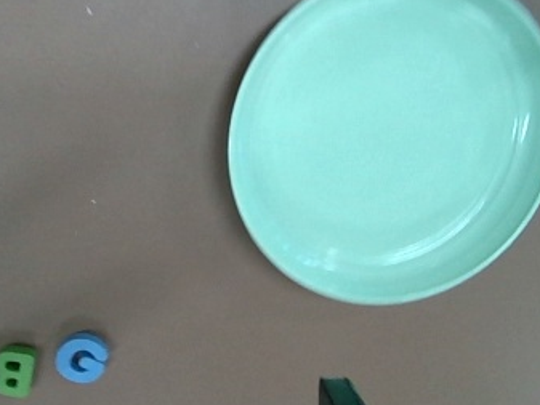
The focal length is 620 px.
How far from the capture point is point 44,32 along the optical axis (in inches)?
12.78

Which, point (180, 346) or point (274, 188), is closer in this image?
point (274, 188)

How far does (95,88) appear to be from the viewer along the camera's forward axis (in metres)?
0.340

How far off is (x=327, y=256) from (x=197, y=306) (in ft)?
0.286

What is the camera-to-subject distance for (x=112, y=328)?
0.388 m

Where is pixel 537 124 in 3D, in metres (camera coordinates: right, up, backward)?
(0.157, 0.047, -0.392)

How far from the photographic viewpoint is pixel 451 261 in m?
0.408

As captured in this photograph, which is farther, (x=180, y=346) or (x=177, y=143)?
(x=180, y=346)

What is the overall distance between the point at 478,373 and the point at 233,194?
22.2 centimetres

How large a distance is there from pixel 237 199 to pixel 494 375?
239mm

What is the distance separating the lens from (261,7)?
34.9 centimetres

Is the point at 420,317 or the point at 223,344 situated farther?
the point at 420,317

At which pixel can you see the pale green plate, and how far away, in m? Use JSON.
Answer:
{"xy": [396, 130], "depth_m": 0.388}

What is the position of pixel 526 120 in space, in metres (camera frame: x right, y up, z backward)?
(0.151, 0.050, -0.394)

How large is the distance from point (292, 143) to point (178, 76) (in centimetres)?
7.9

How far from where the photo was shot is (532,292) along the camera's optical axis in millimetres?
450

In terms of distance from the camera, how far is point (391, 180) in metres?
0.397

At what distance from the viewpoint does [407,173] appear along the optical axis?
1.305 feet
